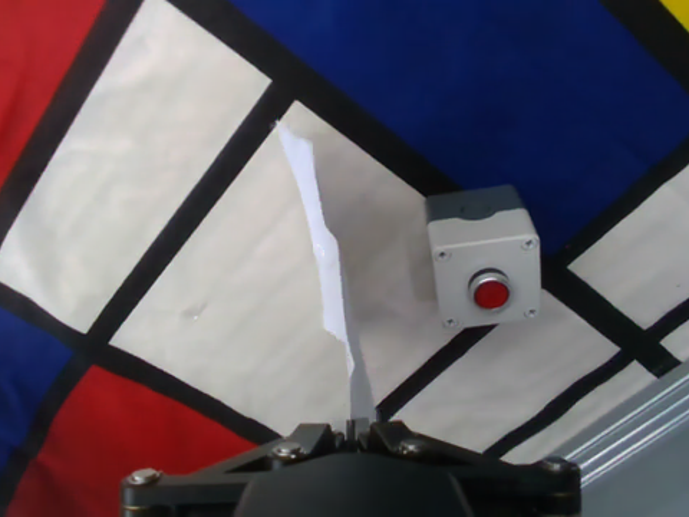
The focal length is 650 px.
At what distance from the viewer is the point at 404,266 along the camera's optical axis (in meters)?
0.55

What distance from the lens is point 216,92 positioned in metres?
0.48

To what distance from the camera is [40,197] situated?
527 millimetres

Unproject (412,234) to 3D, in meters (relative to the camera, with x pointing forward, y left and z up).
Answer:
(0.536, -0.057, 0.020)

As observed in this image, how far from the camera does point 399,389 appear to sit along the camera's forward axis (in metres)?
0.63

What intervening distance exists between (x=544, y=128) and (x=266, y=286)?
264mm

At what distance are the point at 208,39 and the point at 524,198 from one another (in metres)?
0.27

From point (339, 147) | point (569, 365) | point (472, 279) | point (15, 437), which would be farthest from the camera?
point (15, 437)

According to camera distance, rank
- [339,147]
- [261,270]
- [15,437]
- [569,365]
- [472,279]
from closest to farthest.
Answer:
[472,279]
[339,147]
[261,270]
[569,365]
[15,437]

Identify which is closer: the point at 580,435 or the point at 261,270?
the point at 261,270

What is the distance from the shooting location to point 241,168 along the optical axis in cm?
50.9

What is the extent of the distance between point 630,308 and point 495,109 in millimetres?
228

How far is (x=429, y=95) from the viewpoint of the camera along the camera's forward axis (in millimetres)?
471

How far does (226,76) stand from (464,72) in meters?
0.17

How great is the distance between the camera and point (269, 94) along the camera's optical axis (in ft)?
1.56

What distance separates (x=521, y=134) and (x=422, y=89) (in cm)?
8.4

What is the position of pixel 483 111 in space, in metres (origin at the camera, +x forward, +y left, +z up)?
(0.477, -0.103, 0.109)

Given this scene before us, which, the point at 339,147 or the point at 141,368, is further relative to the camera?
the point at 141,368

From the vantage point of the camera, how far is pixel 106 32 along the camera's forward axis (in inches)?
17.92

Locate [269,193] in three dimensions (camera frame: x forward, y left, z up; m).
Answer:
(0.519, 0.060, 0.052)

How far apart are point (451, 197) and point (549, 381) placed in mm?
229

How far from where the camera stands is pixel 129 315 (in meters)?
0.59

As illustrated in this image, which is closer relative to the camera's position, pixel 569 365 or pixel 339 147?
pixel 339 147
